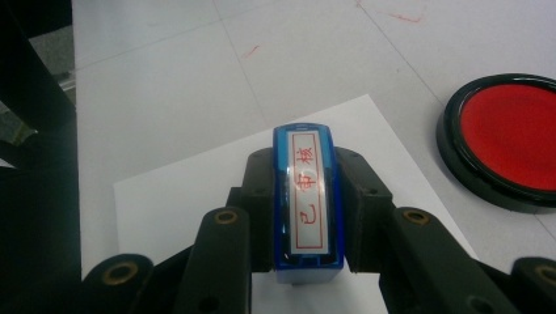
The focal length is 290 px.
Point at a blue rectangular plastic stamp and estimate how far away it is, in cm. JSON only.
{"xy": [307, 208], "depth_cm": 8.5}
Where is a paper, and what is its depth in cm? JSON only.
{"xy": [167, 198], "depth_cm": 14.5}
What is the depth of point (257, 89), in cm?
17.1
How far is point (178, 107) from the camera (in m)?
0.171
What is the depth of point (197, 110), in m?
0.169
